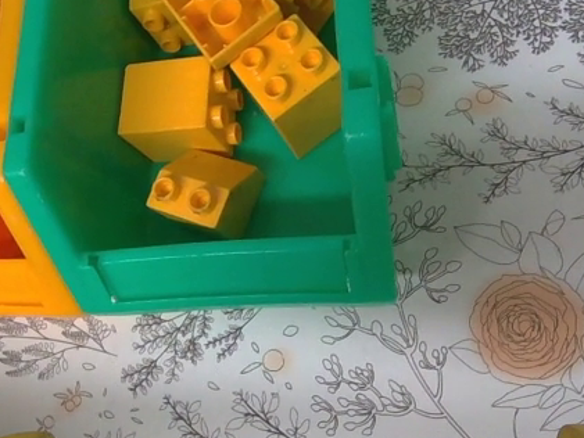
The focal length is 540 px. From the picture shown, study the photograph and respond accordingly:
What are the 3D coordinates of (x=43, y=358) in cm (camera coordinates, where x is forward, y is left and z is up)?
(24.7, 11.4, -6.4)

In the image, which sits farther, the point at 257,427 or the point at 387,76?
the point at 257,427

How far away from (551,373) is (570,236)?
5.1 cm

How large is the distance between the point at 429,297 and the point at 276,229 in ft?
0.222

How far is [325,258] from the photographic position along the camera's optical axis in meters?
0.177

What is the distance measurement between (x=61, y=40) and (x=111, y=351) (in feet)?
0.423

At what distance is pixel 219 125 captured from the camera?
0.218 metres

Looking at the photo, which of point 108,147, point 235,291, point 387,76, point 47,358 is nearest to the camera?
point 387,76

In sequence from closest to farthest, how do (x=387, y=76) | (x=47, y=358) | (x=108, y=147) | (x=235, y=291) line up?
(x=387, y=76) < (x=235, y=291) < (x=108, y=147) < (x=47, y=358)

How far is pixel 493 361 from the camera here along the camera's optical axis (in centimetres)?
19.3

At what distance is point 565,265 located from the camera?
0.195 meters

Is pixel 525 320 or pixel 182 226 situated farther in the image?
pixel 182 226

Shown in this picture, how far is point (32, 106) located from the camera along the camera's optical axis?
0.588ft

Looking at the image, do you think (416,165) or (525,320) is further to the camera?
(416,165)

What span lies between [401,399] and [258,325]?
0.211 ft

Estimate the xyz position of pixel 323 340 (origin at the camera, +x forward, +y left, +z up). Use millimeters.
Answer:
(213, -13, -48)

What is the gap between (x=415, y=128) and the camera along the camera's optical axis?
225mm

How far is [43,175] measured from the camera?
0.588 feet

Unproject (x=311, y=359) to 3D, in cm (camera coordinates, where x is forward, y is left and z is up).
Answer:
(21.2, -0.8, -5.6)

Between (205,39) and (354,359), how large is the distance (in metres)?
0.135

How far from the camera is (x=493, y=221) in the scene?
0.678 ft

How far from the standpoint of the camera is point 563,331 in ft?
0.622

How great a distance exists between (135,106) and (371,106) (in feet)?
0.372
